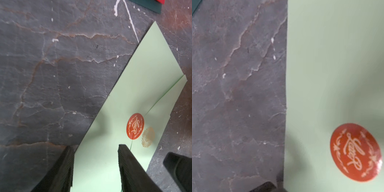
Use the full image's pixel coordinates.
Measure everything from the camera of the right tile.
Which is nearer to the camera, would you say: the point at <207, 167> or the round red seal @ <355, 151>?
The round red seal @ <355, 151>
Can you tell if the point at <346, 123> is closer to the camera than the point at <380, 60>?
No
For this image, is the point at <310, 82> less than 6cm away from the camera?
No
